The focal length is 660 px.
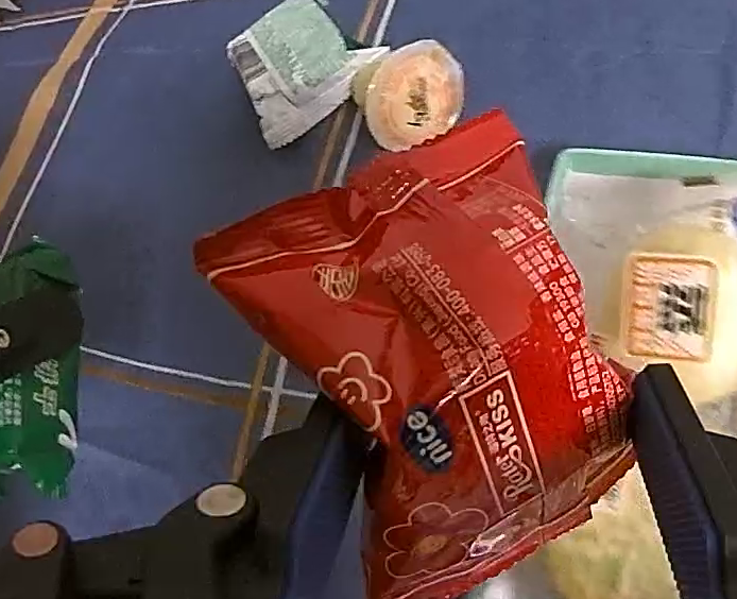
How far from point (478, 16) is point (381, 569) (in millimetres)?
269

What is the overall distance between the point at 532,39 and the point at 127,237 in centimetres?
21.8

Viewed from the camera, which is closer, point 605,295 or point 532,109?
point 605,295

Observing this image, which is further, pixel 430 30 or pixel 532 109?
pixel 430 30

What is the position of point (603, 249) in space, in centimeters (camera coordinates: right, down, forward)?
(7.3, -1.5, 19.4)

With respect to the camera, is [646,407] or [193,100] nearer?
[646,407]

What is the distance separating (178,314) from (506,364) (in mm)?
210

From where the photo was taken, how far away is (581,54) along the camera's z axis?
0.880ft

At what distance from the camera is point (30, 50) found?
419mm

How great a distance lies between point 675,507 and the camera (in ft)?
0.27

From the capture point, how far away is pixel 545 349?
99 mm

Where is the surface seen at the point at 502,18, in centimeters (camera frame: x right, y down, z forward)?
(6.3, -13.6, 29.1)

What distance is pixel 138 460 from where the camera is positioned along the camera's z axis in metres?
0.26

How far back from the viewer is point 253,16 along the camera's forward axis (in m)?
0.35

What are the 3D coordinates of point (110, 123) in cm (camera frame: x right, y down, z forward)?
(-15.2, -9.4, 34.7)

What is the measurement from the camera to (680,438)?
0.286 feet

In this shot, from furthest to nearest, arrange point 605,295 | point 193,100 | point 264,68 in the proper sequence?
1. point 193,100
2. point 264,68
3. point 605,295

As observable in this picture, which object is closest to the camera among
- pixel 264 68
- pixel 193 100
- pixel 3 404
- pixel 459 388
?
pixel 459 388

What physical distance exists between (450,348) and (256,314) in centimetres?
3.3

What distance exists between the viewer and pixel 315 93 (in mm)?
284

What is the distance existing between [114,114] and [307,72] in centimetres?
14.1

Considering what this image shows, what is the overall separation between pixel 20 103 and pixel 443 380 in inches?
16.20

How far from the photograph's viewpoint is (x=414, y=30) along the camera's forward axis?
304mm
